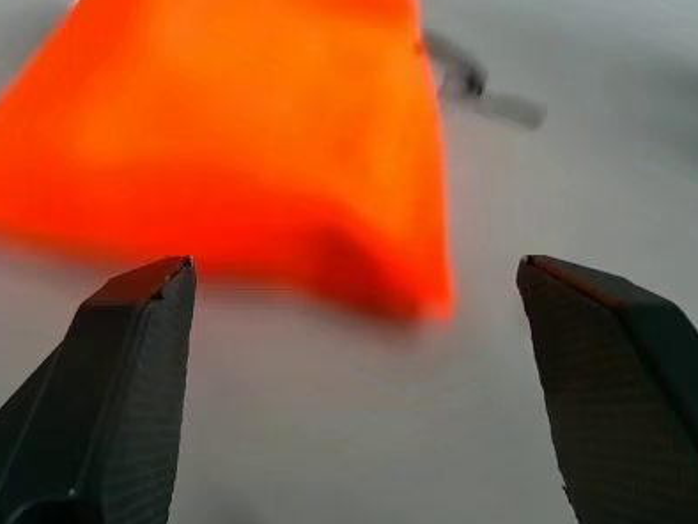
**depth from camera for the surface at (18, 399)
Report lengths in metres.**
around 0.066 metres

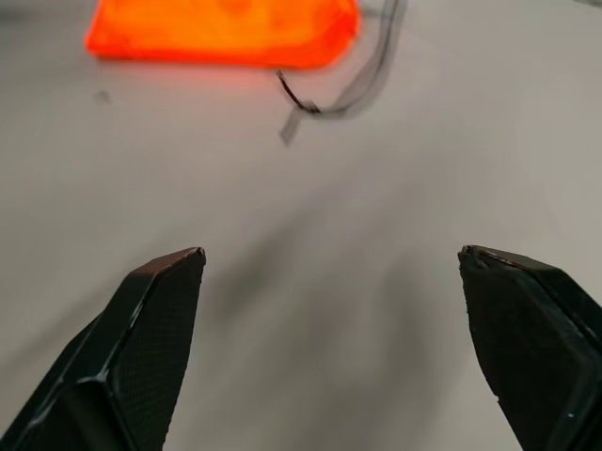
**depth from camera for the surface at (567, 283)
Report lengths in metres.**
around 0.068 metres

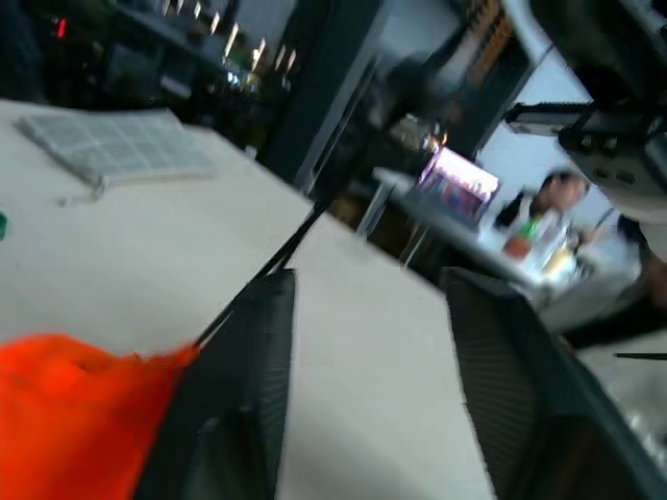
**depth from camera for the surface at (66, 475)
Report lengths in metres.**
around 0.165 metres

